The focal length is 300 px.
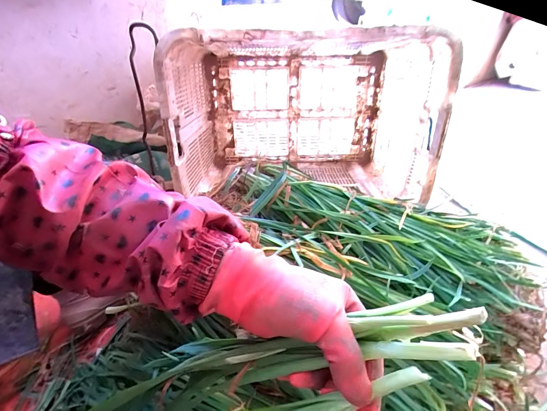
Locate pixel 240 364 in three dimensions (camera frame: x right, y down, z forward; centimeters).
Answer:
(-2.8, 13.4, 25.5)

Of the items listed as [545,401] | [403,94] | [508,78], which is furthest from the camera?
[508,78]

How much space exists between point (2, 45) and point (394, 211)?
37.23 inches

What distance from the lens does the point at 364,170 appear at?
1064mm

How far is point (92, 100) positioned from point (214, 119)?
34.9 cm

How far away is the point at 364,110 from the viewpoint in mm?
1002

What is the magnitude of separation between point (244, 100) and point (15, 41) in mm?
597

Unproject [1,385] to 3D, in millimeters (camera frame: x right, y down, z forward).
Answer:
(-472, 312, 523)

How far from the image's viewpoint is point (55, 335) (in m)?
0.58

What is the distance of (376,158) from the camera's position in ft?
3.38

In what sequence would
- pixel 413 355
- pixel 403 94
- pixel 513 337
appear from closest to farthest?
pixel 413 355, pixel 513 337, pixel 403 94

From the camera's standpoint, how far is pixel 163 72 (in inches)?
24.93

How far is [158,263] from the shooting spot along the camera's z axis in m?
0.22

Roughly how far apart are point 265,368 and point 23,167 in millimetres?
230

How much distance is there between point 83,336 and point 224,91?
0.74 metres

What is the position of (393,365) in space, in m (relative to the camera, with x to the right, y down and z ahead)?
(0.162, 0.215, 0.407)

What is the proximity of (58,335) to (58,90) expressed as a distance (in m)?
0.60

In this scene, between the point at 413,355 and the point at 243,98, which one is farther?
the point at 243,98

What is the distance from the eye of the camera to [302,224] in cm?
50.9

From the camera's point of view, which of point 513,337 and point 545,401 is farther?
point 545,401

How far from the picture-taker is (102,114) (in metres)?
0.85

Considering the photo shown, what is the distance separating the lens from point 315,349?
0.741 ft

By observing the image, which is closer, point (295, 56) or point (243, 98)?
point (295, 56)
